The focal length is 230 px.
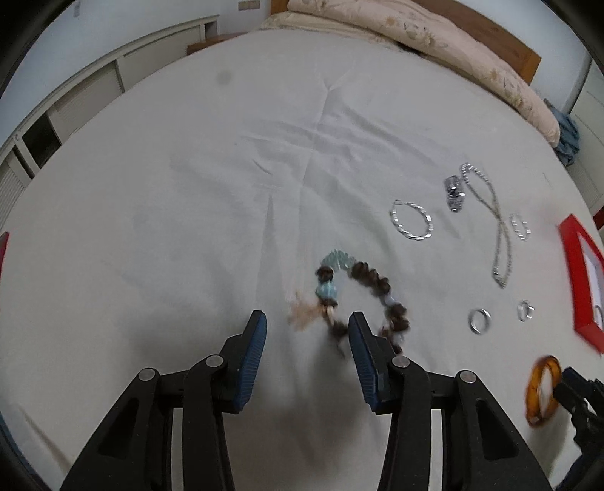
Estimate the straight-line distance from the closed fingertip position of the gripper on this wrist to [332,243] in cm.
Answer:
4.5

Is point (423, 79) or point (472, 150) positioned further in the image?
point (423, 79)

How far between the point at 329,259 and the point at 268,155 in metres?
0.098

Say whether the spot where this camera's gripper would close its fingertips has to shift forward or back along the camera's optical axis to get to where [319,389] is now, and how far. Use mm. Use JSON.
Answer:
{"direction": "back", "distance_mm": 36}

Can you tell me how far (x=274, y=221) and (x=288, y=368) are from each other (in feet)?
0.270

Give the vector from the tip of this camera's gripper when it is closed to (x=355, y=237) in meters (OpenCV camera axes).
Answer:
(0.029, -0.046, 0.005)

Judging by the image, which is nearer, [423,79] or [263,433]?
[263,433]

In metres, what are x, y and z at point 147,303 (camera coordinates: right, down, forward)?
(-0.087, 0.026, 0.104)

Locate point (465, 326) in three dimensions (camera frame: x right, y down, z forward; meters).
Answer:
(0.097, 0.042, 0.114)

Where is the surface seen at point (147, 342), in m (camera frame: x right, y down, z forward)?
(-0.083, 0.044, 0.095)

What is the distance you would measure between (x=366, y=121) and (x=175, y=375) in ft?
0.852

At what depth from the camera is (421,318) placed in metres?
0.115

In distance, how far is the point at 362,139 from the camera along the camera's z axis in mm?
191

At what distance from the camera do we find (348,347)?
105 mm

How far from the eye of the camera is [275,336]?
10.5cm

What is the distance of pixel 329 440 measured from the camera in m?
0.082

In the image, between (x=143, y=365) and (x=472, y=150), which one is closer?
(x=143, y=365)

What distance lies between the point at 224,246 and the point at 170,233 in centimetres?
3.9

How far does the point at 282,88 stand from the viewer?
0.242m

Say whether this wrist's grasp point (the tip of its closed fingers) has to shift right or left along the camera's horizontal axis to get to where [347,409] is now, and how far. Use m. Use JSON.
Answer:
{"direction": "right", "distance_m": 0.019}

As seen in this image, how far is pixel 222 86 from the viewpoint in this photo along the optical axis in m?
0.247

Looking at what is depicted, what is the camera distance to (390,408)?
59 millimetres

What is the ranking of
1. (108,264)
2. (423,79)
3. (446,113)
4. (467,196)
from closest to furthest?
(108,264)
(467,196)
(446,113)
(423,79)

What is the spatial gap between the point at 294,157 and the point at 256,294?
0.363ft

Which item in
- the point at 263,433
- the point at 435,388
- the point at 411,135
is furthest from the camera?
the point at 411,135

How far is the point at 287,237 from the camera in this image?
0.132 meters

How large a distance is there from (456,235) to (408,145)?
0.356 feet
